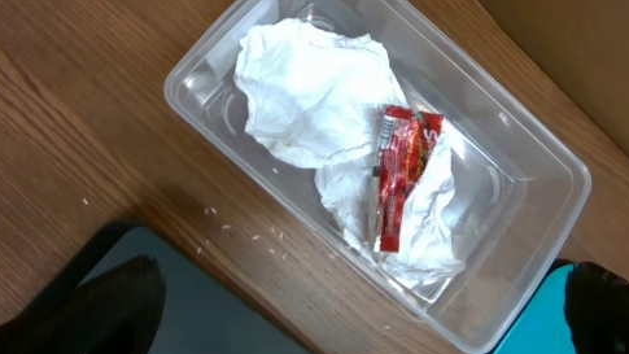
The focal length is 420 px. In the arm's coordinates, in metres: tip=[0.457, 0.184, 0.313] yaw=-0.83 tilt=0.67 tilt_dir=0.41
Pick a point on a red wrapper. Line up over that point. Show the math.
Red wrapper: pixel (410, 129)
Spot straight below the gripper: (281, 219)
Error right in the picture ≈ 0.114 m
Error up in the picture ≈ 0.087 m
Picture right, in the arm's axes = (cos(yaw), sin(yaw)) = (cos(-0.83), sin(-0.83)) = (0.675, -0.738)
Picture up, in the arm's axes = (-sin(yaw), cos(yaw)) = (0.738, 0.675)
Move = error right × picture right + error up × picture up = 0.114 × (0.675, -0.738) + 0.087 × (0.738, 0.675) = (0.141, -0.025) m
New position = tip + move = (0.457, 0.184) + (0.141, -0.025) = (0.598, 0.159) m
Distance to move = √(0.141² + (-0.025)²) = 0.143 m
Lined up already (within 0.02 m)? 0.143 ≥ 0.02, so no
